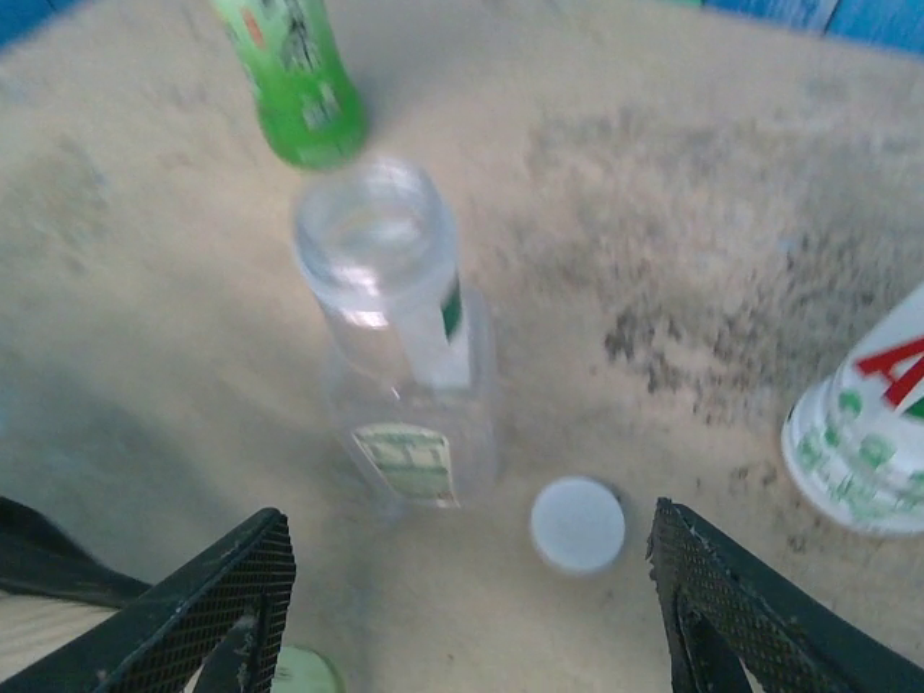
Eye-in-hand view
> In a horizontally mirrored copy of this shot, the white cap at x=578, y=526 sits on which side of the green bottle at x=289, y=71, left or right?
a. right
b. left
b.
> Which half of the photo, left or right, would you crop off to get rid of the white labelled bottle at x=865, y=433?
a. right
b. left
a.
> With image rows numbered from the top starting at zero, is the row number of the green bottle at x=289, y=71 larger than that of the white labelled bottle at x=865, y=433?
a. yes
b. no
b.
> Placing cropped thumbnails of the green bottle at x=289, y=71 and the white labelled bottle at x=865, y=433 side by side in their original left-to-right order, which would be at the right end, the white labelled bottle at x=865, y=433 or the green bottle at x=289, y=71?
a. the green bottle
b. the white labelled bottle
b.
> Suppose you list the objects from nearest to farthest relative to the camera. Is the white labelled bottle at x=865, y=433 listed later than the green bottle at x=289, y=71?
a. yes
b. no
b.
> To get the white labelled bottle at x=865, y=433 sharp after focusing on the green bottle at x=289, y=71, would the focus have to move farther out?
a. no
b. yes
a.
